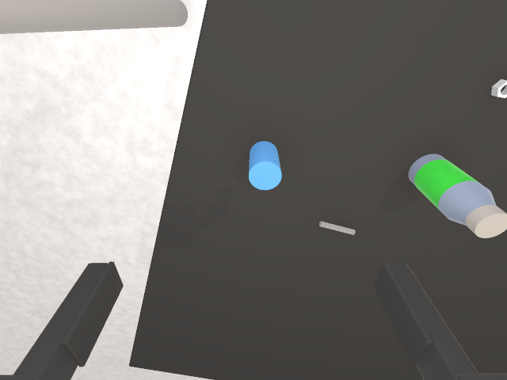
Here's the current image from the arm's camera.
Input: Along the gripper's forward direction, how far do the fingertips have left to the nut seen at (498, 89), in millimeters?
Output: The forward offset of the nut seen at (498, 89) from the gripper's fingertips along the approach axis is 210 millimeters.
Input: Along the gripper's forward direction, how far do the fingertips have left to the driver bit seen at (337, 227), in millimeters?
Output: The forward offset of the driver bit seen at (337, 227) from the gripper's fingertips along the approach axis is 214 millimeters.
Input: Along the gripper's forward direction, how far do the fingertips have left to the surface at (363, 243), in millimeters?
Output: The forward offset of the surface at (363, 243) from the gripper's fingertips along the approach axis is 220 millimeters.
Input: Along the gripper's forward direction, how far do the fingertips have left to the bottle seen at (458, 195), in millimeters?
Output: The forward offset of the bottle seen at (458, 195) from the gripper's fingertips along the approach axis is 142 millimeters.
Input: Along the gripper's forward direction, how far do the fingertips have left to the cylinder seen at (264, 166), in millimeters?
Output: The forward offset of the cylinder seen at (264, 166) from the gripper's fingertips along the approach axis is 168 millimeters.
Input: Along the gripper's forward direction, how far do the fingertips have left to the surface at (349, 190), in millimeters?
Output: The forward offset of the surface at (349, 190) from the gripper's fingertips along the approach axis is 220 millimeters.
